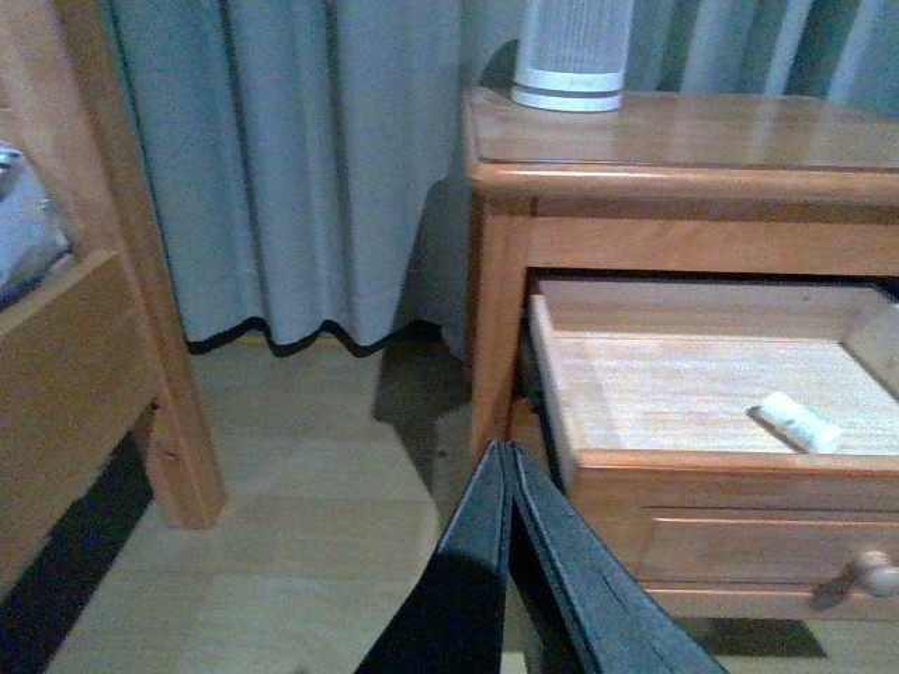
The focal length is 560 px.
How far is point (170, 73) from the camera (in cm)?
79.0
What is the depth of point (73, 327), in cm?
45.0
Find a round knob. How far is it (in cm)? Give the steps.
Pixel: (875, 572)
Edge pixels: (876, 551), (876, 596)
Size in the image = 596 - 551 = 45 px
Real size ≈ 2.5 cm
Distance from the camera = focal length · real size / size in the image = 560 · 2.5 / 45 = 31.1 cm
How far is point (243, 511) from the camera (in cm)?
74.7
